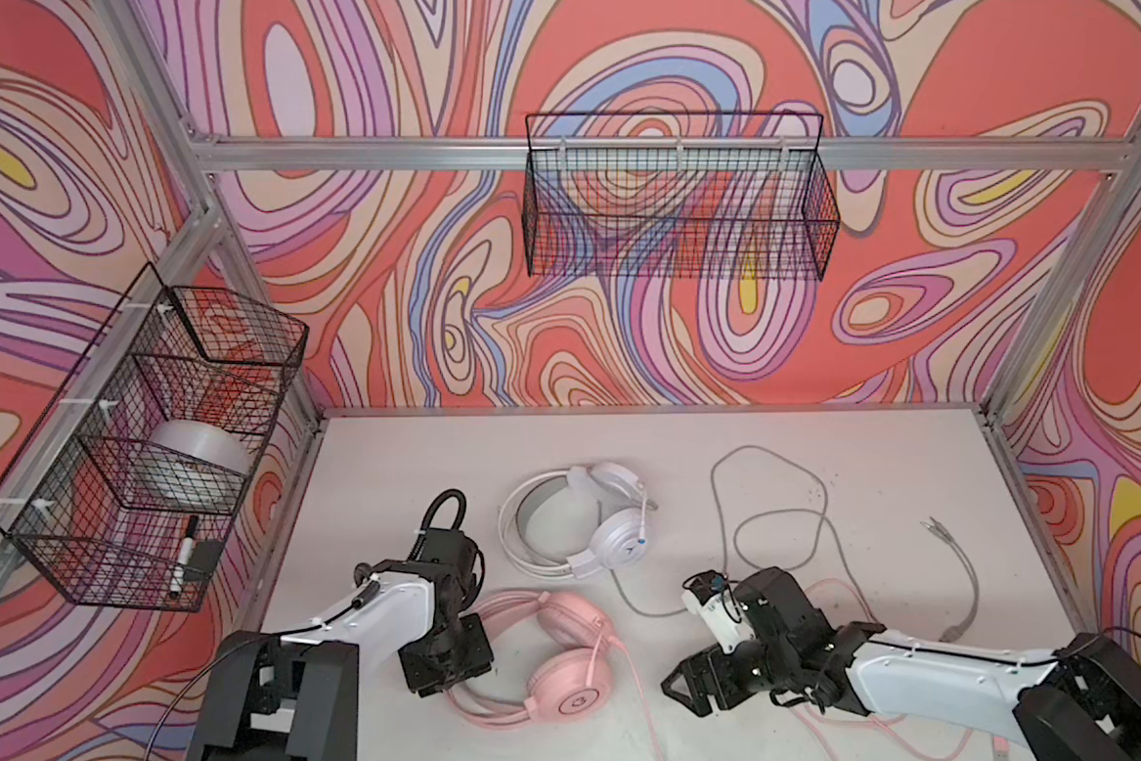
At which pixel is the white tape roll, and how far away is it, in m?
(182, 465), 0.711 m
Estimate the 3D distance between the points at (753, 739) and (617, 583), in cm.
28.0
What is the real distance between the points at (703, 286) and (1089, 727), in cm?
81.6
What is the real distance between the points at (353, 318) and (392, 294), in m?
0.083
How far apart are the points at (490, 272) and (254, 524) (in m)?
0.528
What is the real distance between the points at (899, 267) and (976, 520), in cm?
40.5
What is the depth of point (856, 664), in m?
0.637
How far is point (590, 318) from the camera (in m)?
1.151
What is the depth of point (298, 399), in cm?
121.9
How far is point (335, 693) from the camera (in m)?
0.470
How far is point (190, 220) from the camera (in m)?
0.939
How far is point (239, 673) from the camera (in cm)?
47.7
